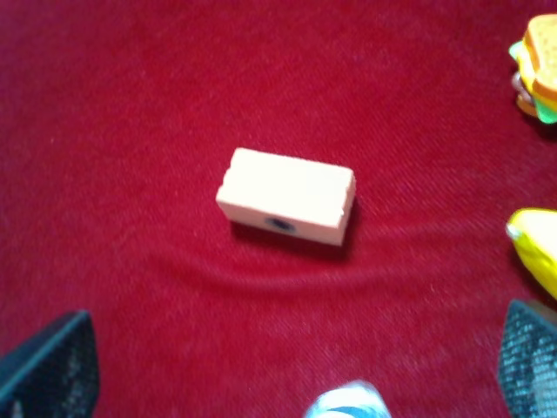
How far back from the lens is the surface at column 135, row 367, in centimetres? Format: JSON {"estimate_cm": 26.5}
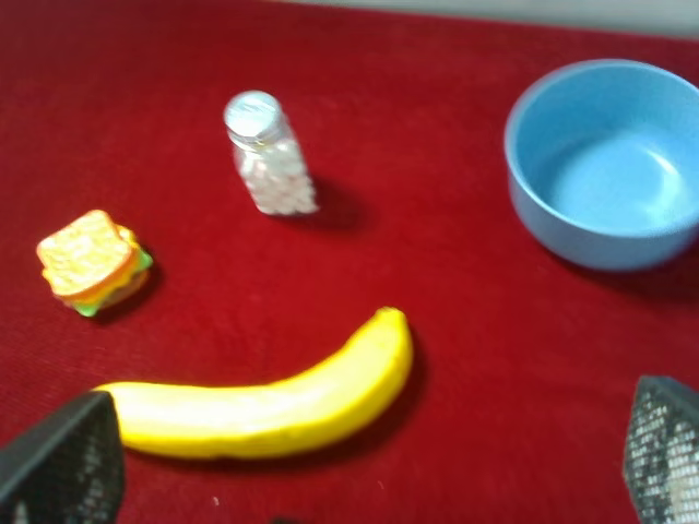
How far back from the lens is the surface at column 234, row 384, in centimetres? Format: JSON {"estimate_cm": 37.9}
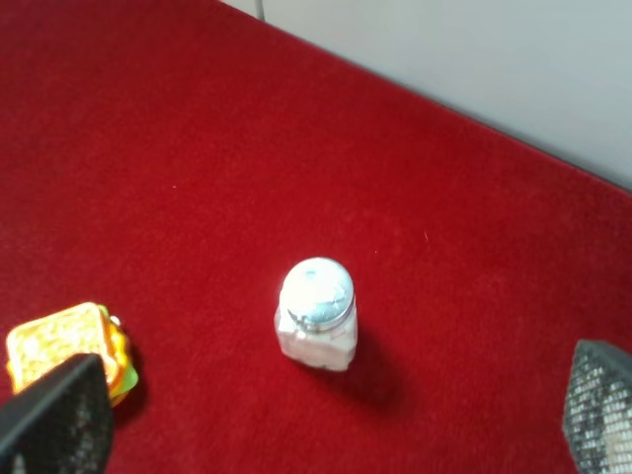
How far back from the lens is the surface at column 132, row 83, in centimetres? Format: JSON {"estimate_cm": 40.2}
